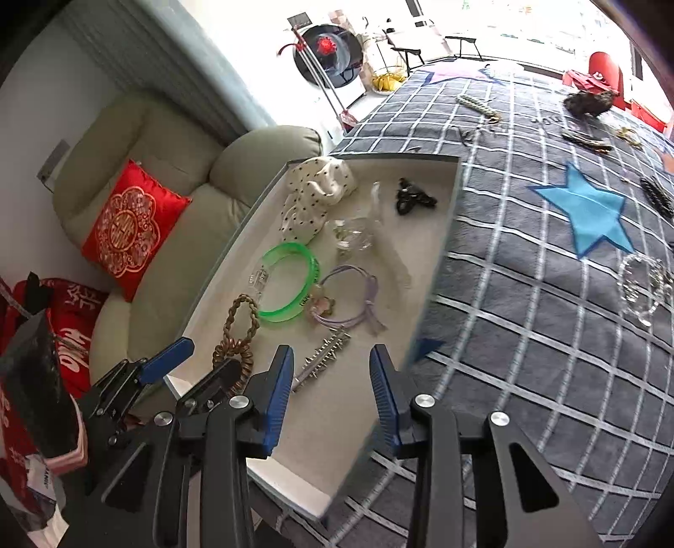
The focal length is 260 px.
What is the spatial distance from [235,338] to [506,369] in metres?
0.228

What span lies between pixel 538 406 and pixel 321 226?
23.4cm

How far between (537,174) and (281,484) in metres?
0.348

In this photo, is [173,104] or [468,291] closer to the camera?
[468,291]

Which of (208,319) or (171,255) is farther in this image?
(171,255)

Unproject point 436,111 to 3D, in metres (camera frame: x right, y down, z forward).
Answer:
(0.155, -0.256, 0.288)

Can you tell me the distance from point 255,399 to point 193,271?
20.72 inches

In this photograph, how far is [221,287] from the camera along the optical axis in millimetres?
262

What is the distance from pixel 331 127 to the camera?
1.213 m

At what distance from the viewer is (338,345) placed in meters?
0.188

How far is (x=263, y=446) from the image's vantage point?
0.202ft

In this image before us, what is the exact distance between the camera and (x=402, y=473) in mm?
130

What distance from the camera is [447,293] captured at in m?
0.175

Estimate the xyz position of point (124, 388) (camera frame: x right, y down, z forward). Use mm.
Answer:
(-158, 77, 141)

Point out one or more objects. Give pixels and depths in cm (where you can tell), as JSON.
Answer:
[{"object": "dark clip", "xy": [657, 196]}, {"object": "silver clip", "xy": [322, 359], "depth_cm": 18.8}, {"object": "dark scrunchie", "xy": [587, 101]}, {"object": "clear bracelet", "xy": [642, 287]}, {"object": "checked tablecloth", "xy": [526, 337], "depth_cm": 13.5}, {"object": "coil tie", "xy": [231, 354]}]

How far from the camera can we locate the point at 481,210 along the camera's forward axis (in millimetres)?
192

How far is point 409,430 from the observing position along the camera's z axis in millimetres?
68

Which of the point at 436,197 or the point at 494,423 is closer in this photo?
the point at 494,423
